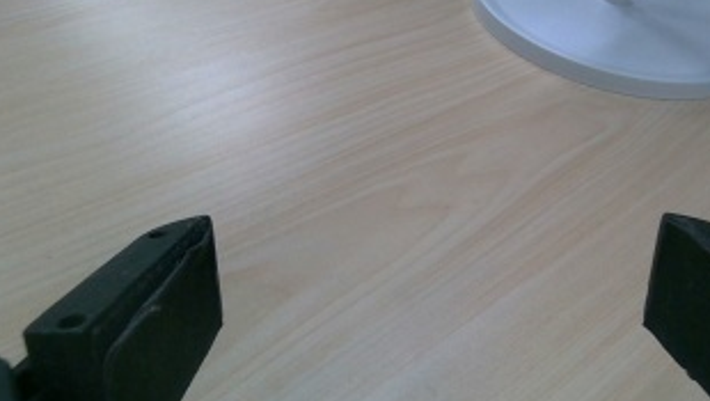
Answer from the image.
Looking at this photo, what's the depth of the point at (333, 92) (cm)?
Roughly 28.1 centimeters.

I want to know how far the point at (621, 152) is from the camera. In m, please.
The camera is 0.256 meters from the point at (621, 152).

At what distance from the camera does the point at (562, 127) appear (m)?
The point at (562, 127) sits about 0.268 meters away.

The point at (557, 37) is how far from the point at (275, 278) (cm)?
About 23.5 centimeters.

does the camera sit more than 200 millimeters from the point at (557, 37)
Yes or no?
Yes.

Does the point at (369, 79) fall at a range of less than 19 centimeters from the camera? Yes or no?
No.

